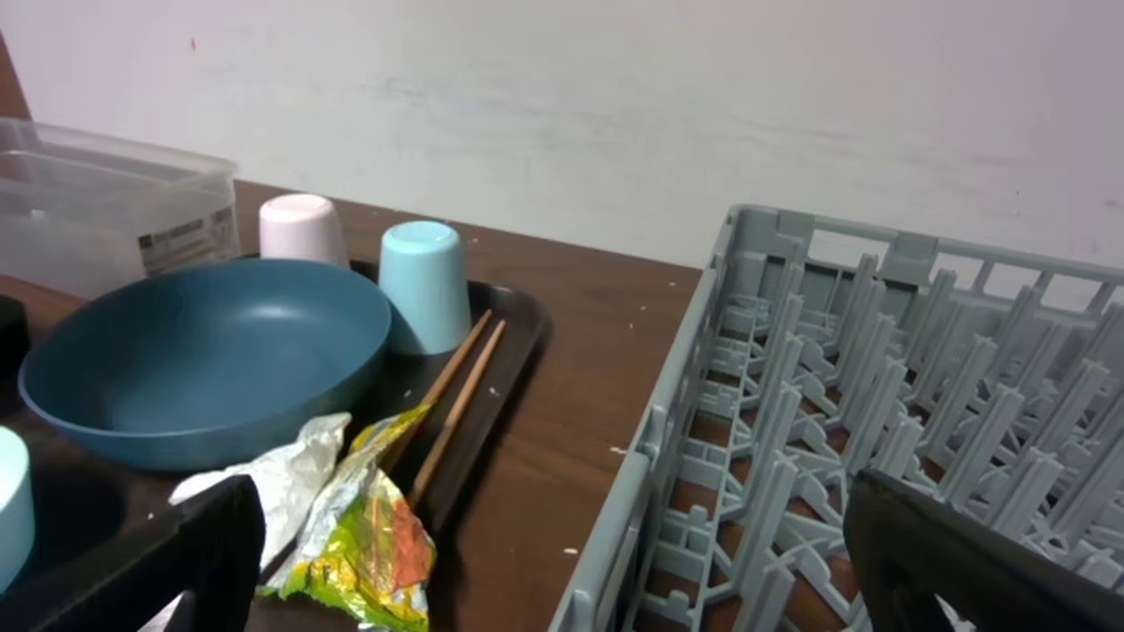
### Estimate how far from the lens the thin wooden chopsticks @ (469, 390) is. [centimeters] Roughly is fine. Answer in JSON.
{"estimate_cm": 39}

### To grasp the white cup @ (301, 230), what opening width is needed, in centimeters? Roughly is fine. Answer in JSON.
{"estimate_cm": 6}

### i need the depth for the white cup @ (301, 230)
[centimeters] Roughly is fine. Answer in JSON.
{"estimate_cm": 44}

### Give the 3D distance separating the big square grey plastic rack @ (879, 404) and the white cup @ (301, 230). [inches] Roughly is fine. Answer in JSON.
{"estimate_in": 16}

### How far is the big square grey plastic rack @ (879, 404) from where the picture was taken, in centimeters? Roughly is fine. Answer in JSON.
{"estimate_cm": 31}

